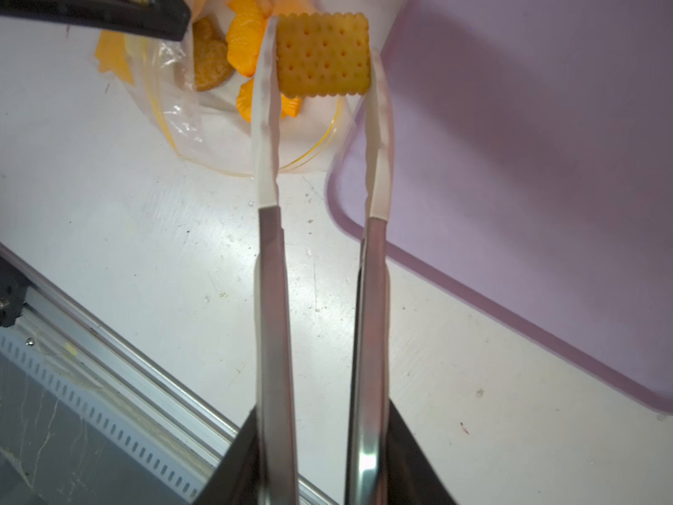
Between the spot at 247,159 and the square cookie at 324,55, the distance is 12.8 cm.
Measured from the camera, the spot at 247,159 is 23.9 cm away.
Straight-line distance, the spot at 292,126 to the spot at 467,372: 24.0 cm.
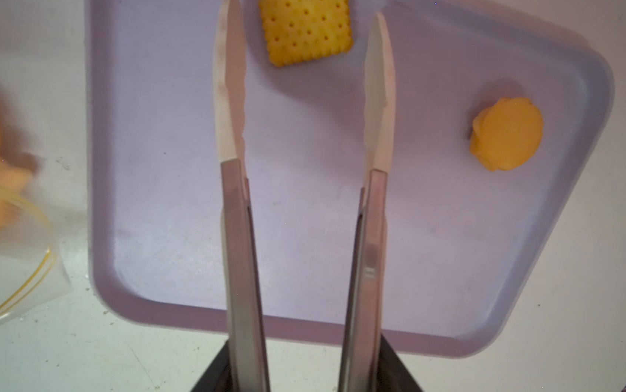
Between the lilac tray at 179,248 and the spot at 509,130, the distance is 23.0 cm.
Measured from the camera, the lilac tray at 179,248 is 17.1 cm away.
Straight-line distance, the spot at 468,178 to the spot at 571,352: 22.4 cm.
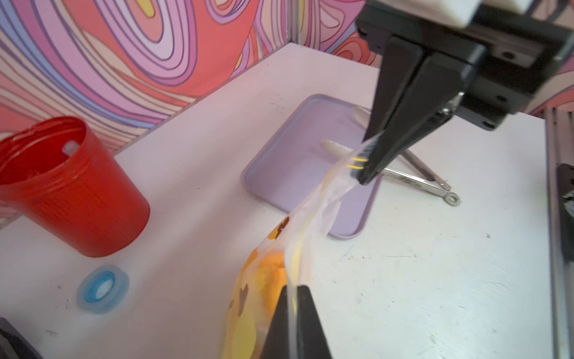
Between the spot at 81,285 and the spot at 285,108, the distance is 45.6 cm.
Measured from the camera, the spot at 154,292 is 32.3 cm away.
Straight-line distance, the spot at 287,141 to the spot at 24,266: 43.6 cm.
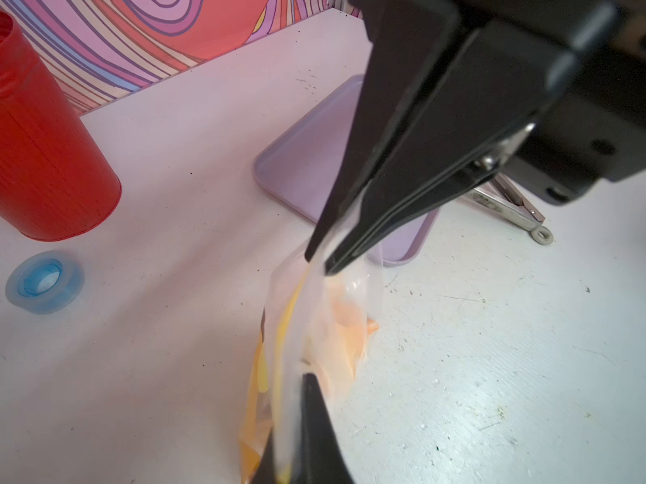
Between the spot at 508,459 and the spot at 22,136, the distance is 43.8 cm.
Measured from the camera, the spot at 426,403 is 23.4 cm away.
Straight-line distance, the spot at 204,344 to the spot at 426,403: 19.1 cm.
